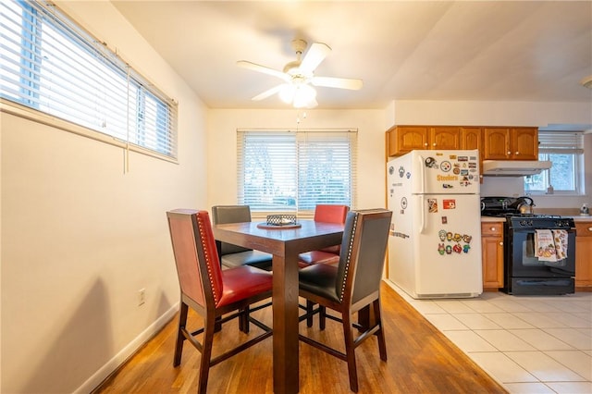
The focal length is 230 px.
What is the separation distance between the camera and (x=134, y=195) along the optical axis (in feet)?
5.67

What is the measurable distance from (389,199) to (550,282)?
1951 millimetres

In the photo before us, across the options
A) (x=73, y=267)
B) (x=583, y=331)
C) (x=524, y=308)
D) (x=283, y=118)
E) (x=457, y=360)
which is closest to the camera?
(x=73, y=267)

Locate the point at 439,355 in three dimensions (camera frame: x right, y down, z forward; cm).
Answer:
(101, 112, 164)

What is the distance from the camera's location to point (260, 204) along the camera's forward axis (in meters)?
3.40

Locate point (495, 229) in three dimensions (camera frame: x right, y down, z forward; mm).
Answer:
(2377, 392, 2771)

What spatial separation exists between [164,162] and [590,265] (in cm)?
489

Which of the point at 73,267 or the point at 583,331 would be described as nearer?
the point at 73,267

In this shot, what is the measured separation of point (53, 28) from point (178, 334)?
1847 millimetres

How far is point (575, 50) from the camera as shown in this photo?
2.01m

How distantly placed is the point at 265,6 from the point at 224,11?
0.30m

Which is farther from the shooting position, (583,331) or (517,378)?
(583,331)

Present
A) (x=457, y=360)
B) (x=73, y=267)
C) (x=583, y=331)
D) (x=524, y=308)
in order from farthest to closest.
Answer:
(x=524, y=308) > (x=583, y=331) > (x=457, y=360) > (x=73, y=267)

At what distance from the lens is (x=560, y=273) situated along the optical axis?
2662mm

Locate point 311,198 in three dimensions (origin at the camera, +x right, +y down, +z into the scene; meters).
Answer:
(0.22, 0.02, 3.38)

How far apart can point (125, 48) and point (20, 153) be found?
43.8 inches

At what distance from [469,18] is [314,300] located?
2.23m

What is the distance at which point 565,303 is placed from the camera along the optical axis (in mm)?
2475

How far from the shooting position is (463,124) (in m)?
3.11

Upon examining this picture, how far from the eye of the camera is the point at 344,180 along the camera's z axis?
11.2 ft

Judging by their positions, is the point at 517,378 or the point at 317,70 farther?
the point at 317,70

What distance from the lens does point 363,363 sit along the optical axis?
1.58 metres

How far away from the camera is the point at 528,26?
1.73 meters
